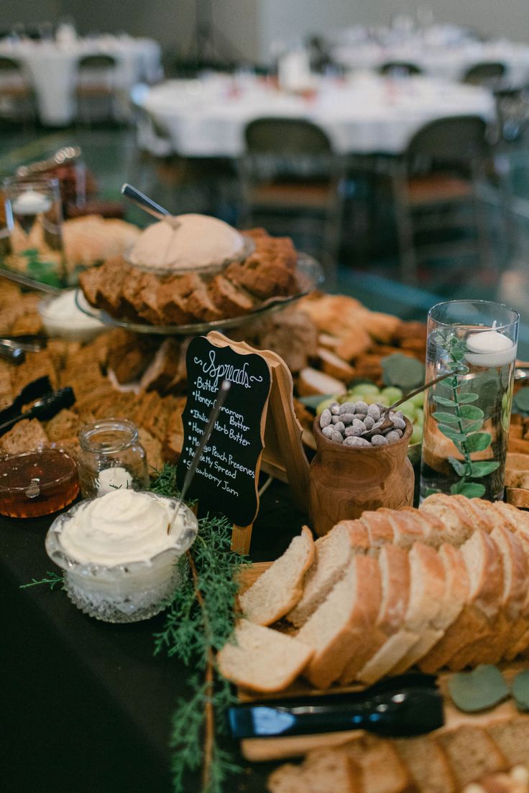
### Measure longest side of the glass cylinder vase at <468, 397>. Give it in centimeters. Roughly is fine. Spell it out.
nineteen centimetres

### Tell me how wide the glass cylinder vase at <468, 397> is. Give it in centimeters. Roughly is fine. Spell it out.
eight centimetres

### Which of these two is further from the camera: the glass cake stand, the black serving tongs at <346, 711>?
the glass cake stand

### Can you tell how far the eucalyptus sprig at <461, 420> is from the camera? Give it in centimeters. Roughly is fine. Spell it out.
one hundred five centimetres

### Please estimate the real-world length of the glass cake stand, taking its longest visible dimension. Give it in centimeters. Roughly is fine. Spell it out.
twenty-nine centimetres

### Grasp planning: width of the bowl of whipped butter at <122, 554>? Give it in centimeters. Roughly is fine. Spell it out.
thirteen centimetres

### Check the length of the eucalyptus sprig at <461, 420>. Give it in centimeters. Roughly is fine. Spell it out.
sixteen centimetres

